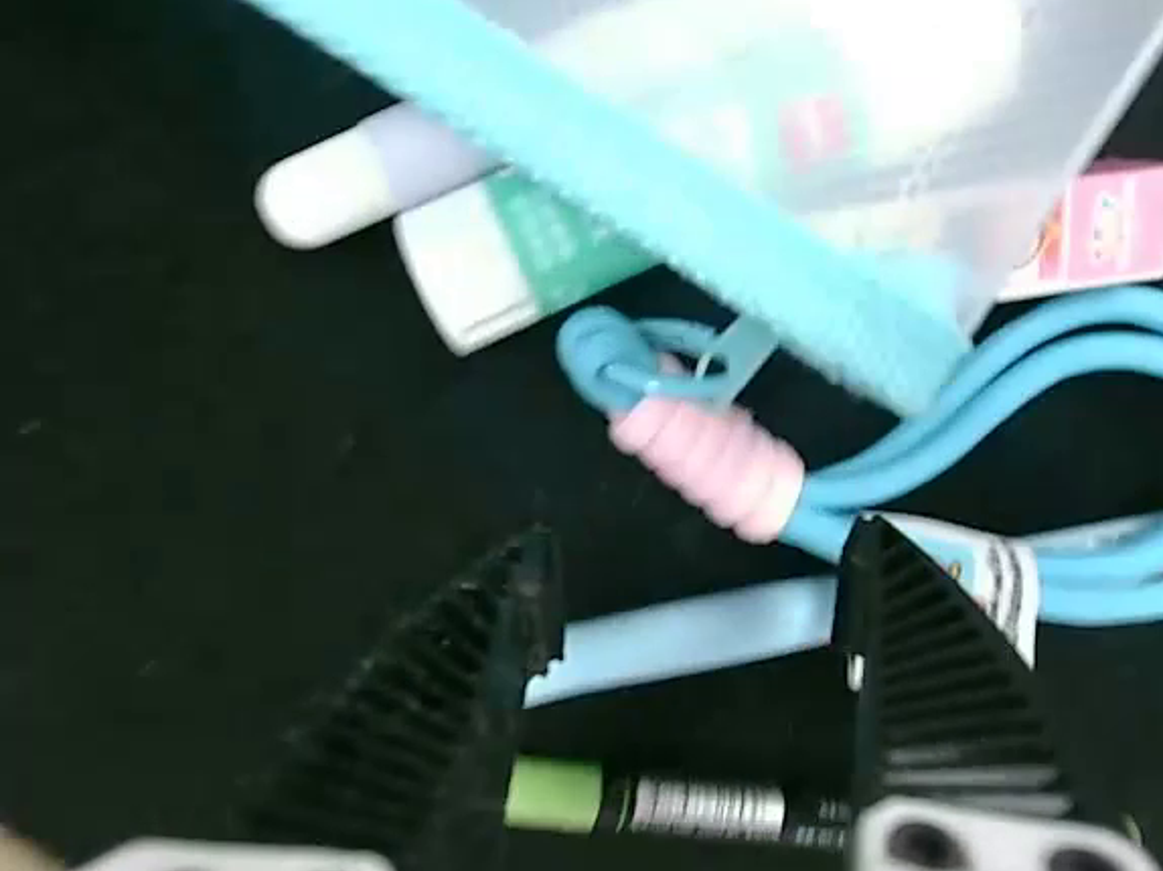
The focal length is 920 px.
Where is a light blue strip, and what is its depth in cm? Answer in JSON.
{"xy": [679, 639], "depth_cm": 16.2}
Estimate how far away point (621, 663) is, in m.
0.161
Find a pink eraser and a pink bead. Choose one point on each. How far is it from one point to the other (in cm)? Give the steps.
Pink eraser: at (1105, 229), depth ≈ 13.3 cm
Pink bead: at (710, 468), depth ≈ 13.9 cm
Difference across the image ≈ 6.6 cm
Depth difference = 13.9 - 13.3 = 0.6 cm
Total distance = sqrt(difference across the image^2 + depth difference^2) = sqrt(6.6^2 + 0.6^2) = 6.6 cm
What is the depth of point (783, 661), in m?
0.171
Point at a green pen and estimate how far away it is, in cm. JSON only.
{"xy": [649, 799], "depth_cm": 16.6}
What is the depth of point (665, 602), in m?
0.165
